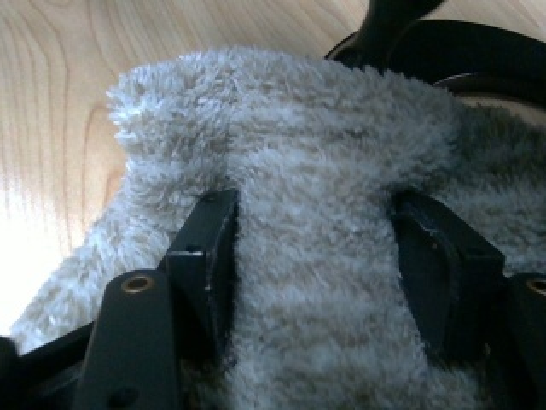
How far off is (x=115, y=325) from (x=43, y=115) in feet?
0.31

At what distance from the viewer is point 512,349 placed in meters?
0.06

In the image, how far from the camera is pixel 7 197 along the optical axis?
108 mm

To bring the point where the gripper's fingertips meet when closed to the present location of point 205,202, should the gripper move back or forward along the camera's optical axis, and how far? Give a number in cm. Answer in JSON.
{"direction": "back", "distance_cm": 1.8}

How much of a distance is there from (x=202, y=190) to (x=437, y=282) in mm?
61

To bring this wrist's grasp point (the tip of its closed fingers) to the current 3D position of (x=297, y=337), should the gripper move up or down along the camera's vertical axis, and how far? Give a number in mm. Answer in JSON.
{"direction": "down", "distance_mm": 21}

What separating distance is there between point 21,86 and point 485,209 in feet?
0.52

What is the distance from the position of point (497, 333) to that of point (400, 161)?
5.1 cm

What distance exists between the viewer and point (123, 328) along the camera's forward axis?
0.06 meters

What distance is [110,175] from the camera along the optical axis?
112 mm

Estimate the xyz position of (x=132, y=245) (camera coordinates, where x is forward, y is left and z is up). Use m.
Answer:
(0.092, 0.035, -0.010)

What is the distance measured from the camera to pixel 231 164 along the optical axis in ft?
0.33

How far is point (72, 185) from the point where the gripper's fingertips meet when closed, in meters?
0.07

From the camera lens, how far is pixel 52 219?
0.11m

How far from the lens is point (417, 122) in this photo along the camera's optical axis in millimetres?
112

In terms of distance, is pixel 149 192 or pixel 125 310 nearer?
pixel 125 310

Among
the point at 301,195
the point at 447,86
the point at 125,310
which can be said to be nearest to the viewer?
the point at 125,310

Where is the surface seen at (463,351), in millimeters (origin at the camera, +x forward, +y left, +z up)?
(75, -39, -30)

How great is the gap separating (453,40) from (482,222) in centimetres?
11.4

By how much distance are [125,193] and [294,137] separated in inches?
1.85

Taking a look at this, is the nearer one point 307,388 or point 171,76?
point 307,388

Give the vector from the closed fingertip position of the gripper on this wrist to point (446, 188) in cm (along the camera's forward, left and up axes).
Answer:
(0.2, -4.3, 1.3)

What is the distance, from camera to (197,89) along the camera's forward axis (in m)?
0.10

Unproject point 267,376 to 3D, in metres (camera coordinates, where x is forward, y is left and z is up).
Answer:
(0.078, 0.001, -0.036)

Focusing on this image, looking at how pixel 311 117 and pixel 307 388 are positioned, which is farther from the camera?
pixel 311 117

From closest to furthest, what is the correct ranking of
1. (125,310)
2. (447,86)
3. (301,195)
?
(125,310) → (301,195) → (447,86)

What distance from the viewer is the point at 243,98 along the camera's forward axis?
0.11m
